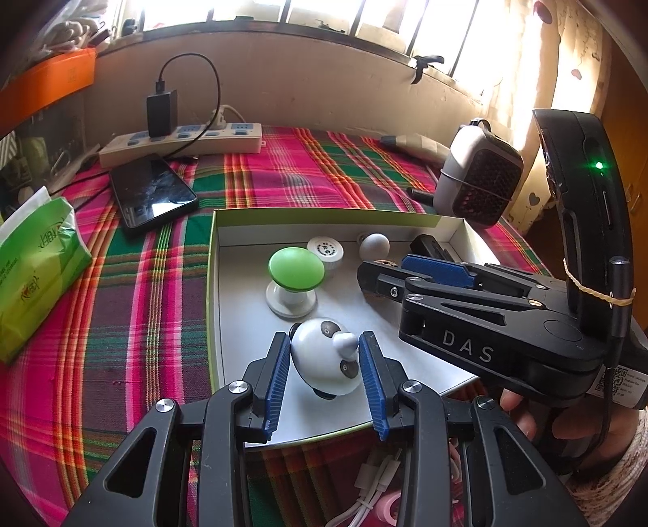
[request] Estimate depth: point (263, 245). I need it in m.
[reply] 0.19 meters, roughly.
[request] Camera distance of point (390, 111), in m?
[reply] Close to 0.46 meters.
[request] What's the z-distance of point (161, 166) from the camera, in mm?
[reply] Depth: 230 millimeters.
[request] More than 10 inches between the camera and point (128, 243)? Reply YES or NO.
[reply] NO
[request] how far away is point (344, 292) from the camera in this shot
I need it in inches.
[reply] I'd estimate 7 inches.
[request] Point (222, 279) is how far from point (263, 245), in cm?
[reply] Just about 5 centimeters.
